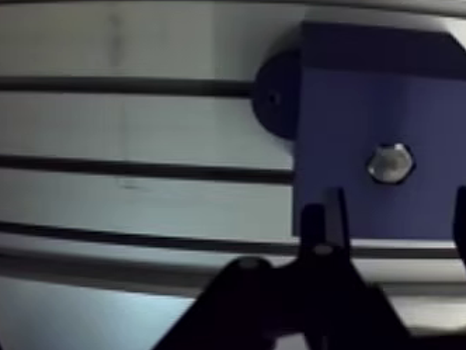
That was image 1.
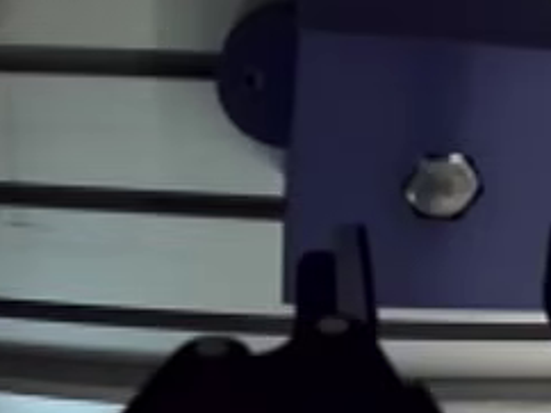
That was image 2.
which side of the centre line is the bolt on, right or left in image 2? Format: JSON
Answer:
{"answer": "right"}
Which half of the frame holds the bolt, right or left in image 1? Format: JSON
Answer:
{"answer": "right"}
